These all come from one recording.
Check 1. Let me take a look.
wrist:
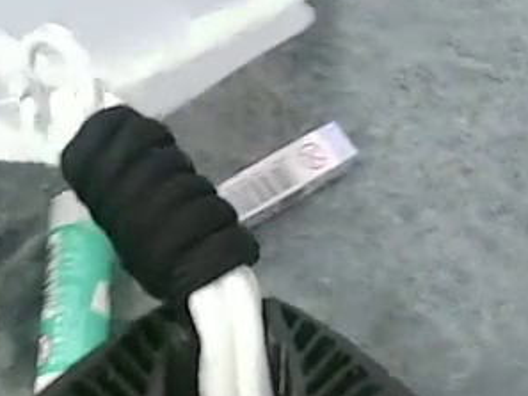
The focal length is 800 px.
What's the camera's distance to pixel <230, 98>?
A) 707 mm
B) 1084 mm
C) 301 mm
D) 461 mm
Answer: C
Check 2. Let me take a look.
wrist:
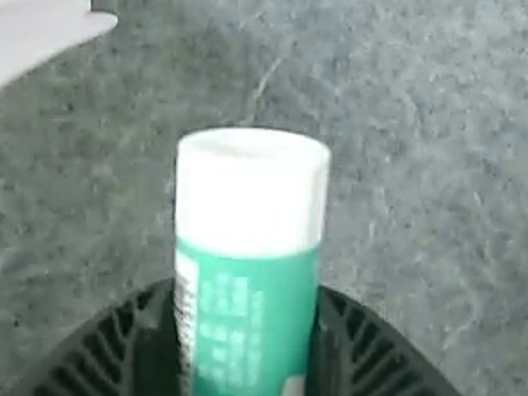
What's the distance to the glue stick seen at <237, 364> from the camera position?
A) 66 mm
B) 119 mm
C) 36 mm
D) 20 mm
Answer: B
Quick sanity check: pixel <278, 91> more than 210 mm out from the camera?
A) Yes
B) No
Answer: A
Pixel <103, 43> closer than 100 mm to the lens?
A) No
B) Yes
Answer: A
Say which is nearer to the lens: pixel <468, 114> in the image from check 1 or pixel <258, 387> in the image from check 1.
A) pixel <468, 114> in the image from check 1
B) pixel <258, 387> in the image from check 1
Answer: B
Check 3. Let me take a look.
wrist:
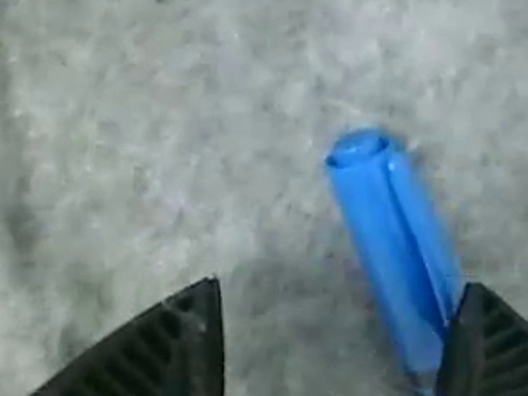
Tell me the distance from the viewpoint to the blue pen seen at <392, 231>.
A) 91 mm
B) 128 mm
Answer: B
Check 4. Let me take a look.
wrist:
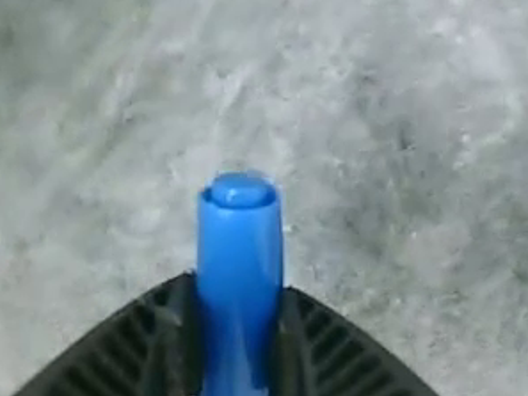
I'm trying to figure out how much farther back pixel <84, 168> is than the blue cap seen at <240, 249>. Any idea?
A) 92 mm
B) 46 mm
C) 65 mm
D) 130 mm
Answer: B
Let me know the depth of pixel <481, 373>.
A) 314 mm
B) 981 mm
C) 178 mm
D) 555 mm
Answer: C
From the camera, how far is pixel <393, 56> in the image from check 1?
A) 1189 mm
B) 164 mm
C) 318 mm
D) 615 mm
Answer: C
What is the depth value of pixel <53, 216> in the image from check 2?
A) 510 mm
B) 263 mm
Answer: B
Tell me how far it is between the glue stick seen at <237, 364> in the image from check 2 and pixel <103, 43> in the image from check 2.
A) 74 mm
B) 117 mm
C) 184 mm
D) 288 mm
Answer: C
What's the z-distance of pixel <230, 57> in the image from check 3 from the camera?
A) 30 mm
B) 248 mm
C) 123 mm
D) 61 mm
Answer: C
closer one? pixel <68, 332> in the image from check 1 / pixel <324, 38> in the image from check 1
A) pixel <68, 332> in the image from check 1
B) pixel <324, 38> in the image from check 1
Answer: A
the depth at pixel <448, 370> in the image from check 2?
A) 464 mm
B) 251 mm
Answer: B
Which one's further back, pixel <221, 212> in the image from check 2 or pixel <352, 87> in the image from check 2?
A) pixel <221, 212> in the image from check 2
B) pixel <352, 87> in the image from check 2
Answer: B
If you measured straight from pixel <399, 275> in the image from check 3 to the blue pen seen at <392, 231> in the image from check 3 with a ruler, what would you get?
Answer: 8 mm
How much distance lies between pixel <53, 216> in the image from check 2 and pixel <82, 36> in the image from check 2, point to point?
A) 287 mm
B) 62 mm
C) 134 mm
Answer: B
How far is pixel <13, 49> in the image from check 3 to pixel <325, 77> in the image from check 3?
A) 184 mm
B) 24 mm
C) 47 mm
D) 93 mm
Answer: C
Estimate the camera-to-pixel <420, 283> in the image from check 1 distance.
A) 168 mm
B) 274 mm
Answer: B
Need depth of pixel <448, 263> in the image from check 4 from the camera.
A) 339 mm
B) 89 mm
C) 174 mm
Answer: C
